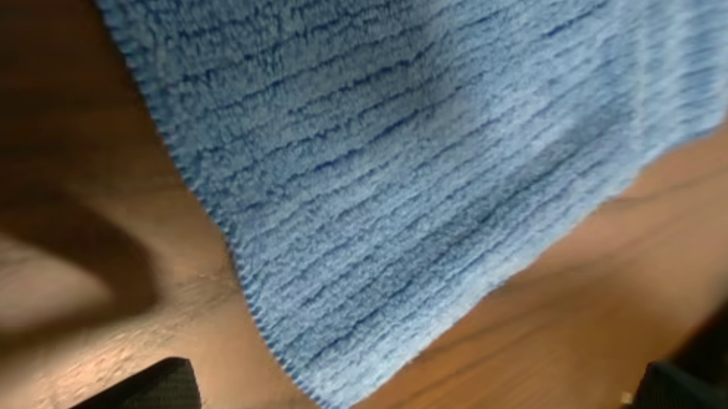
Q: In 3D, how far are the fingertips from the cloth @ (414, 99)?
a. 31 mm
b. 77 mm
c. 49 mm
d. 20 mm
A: b
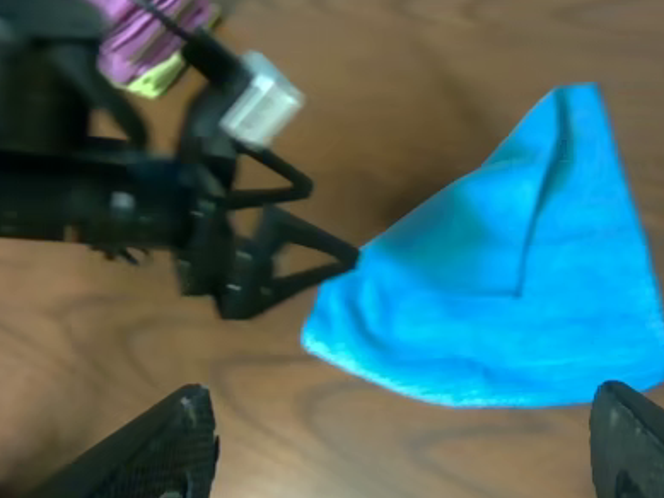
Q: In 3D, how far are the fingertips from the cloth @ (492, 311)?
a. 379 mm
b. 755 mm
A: a
